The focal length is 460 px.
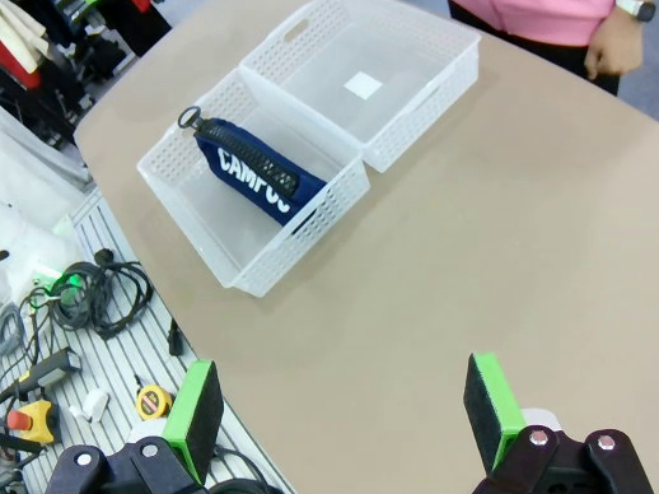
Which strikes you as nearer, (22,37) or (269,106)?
(269,106)

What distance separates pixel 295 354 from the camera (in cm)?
50.8

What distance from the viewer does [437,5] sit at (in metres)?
1.996

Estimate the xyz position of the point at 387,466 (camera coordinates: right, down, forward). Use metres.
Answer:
(0.057, 0.217, 0.422)

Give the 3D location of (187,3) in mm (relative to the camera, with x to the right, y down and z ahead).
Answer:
(-968, -1643, 2741)

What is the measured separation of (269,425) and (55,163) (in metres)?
2.181

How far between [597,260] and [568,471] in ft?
1.341

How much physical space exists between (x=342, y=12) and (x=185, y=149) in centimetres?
33.7

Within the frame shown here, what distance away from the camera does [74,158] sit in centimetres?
238.5

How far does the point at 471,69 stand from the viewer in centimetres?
53.9

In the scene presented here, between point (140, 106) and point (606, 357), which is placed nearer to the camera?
point (606, 357)

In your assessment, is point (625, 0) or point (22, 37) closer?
point (625, 0)

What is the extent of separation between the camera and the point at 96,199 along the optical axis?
3.319ft

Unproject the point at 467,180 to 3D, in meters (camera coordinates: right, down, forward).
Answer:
(0.160, -0.077, 0.519)

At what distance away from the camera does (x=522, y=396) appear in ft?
1.321

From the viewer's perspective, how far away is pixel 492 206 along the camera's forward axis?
494mm

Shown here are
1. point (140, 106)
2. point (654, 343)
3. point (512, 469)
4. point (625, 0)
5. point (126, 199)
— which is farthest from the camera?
point (140, 106)

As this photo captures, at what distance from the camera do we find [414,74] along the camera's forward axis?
615mm

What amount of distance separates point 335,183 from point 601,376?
1.115 feet

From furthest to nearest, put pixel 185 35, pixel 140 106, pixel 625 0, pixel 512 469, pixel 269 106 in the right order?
1. pixel 185 35
2. pixel 140 106
3. pixel 269 106
4. pixel 625 0
5. pixel 512 469

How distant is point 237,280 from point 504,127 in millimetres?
365

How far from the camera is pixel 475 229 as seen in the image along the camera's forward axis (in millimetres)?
491

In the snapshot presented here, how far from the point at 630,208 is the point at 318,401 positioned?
0.400m
